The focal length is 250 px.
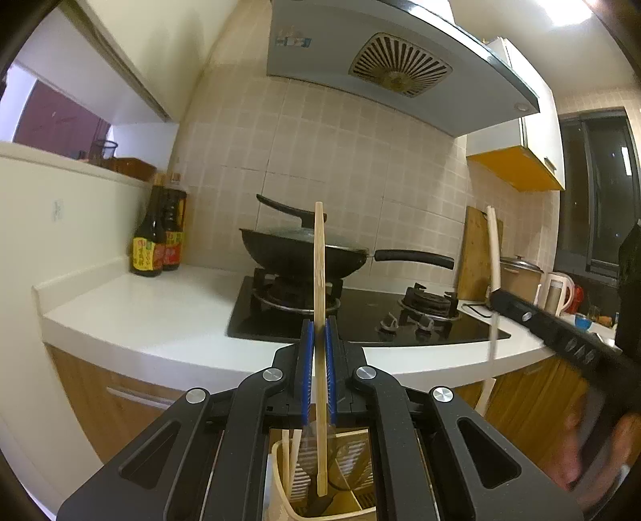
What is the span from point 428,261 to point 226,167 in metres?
0.718

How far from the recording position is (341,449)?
163 mm

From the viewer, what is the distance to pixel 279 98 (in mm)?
769

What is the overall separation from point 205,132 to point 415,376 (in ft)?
3.148

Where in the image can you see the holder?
(276, 480)

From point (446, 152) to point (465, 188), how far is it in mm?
200

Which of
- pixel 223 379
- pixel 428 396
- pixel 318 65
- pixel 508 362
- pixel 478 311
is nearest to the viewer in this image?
pixel 428 396

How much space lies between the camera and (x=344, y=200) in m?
0.894

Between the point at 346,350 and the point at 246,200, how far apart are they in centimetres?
81.0

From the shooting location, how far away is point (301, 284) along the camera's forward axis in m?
0.608

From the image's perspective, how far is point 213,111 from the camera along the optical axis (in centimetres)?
72.4

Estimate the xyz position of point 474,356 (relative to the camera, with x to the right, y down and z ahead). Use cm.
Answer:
(32.1, 18.9, 41.3)

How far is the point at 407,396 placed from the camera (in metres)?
0.069

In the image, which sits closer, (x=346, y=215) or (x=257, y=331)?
(x=257, y=331)

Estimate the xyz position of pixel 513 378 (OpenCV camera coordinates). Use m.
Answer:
(0.538, 0.314, 0.475)

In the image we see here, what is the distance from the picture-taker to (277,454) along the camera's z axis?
5.36 inches

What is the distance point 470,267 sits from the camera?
104.1 cm

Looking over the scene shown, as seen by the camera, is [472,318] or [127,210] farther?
[472,318]
